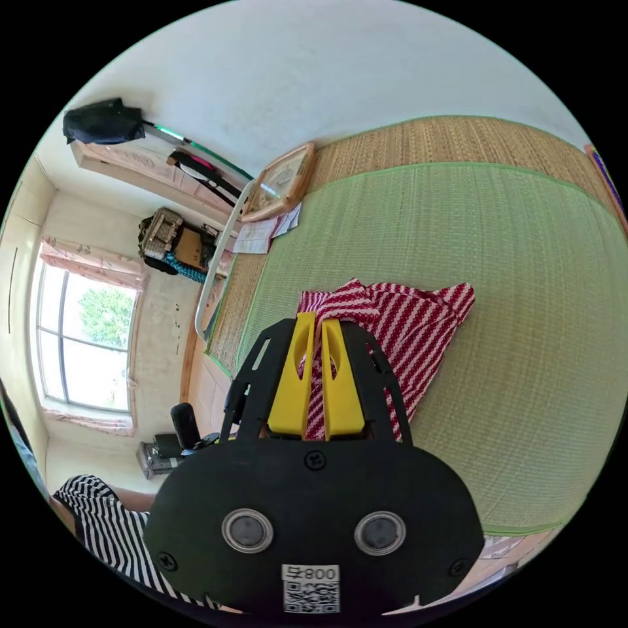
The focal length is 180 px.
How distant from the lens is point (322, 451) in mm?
47

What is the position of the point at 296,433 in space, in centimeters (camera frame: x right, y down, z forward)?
(-0.6, 4.1, 5.9)

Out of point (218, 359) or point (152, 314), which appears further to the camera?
point (152, 314)

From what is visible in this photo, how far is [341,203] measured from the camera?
0.41m

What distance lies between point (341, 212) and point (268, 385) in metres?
0.44

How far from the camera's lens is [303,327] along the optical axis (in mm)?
105

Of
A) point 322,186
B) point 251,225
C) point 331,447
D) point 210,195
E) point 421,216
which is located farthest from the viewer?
point 210,195

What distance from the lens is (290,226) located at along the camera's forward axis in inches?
19.94

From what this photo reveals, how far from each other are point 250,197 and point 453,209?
30.64 inches

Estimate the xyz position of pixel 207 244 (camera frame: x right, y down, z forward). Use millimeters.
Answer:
(-1216, -853, 1790)

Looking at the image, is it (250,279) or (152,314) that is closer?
(250,279)

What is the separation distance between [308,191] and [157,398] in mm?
3326

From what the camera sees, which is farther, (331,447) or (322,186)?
(322,186)

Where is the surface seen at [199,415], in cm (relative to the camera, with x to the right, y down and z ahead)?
(-151.9, 127.1, 198.4)

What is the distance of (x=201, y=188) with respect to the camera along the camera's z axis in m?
1.11

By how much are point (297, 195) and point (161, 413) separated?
11.474 ft

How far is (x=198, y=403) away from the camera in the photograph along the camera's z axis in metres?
2.05

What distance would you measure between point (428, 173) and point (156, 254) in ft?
7.18

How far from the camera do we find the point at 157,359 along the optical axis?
2.07m

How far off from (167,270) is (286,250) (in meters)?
2.17

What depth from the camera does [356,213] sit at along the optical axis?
1.204ft

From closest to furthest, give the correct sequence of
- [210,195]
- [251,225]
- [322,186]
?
[322,186], [251,225], [210,195]

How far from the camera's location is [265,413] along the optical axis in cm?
6.2
